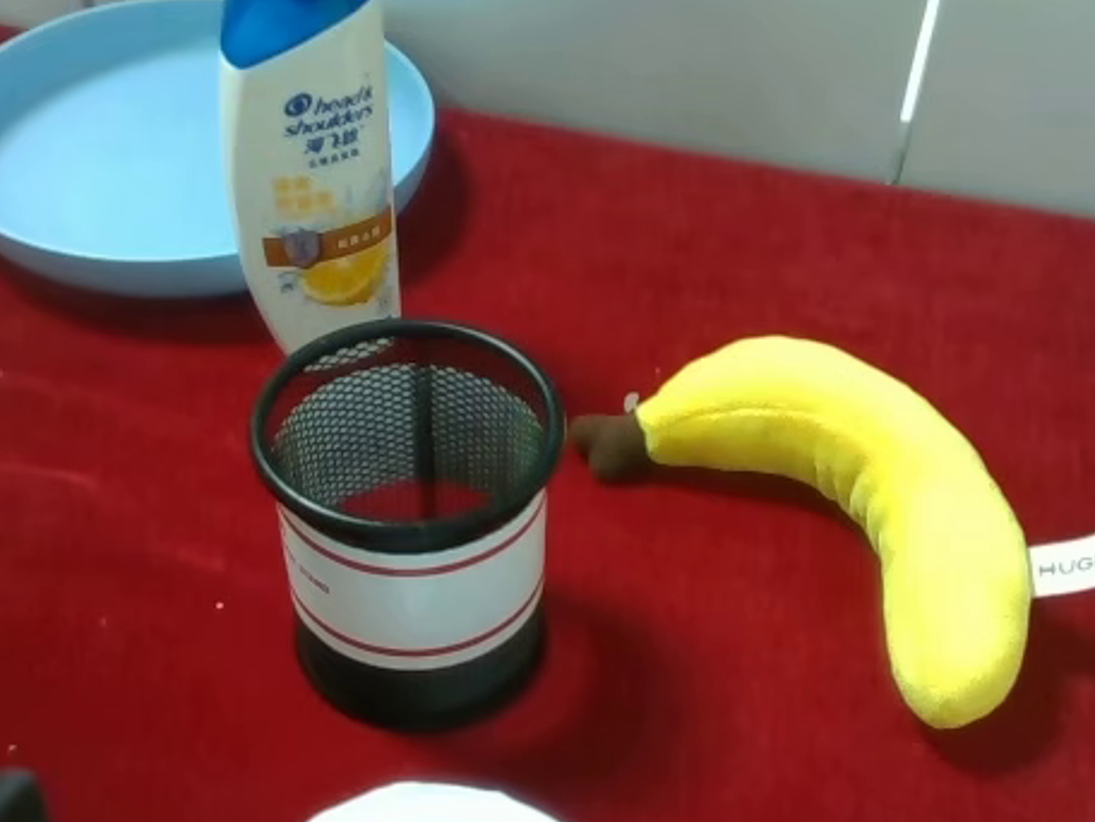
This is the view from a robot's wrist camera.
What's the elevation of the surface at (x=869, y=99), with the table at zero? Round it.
3 cm

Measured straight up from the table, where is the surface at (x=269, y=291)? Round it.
4 cm

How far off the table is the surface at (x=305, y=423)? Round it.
7 cm

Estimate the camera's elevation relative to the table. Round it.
37 cm

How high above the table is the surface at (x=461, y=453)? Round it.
5 cm

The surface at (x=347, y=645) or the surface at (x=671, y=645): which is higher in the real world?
the surface at (x=347, y=645)

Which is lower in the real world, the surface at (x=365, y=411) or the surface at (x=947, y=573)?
the surface at (x=947, y=573)

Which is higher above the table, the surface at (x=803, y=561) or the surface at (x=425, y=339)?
the surface at (x=425, y=339)

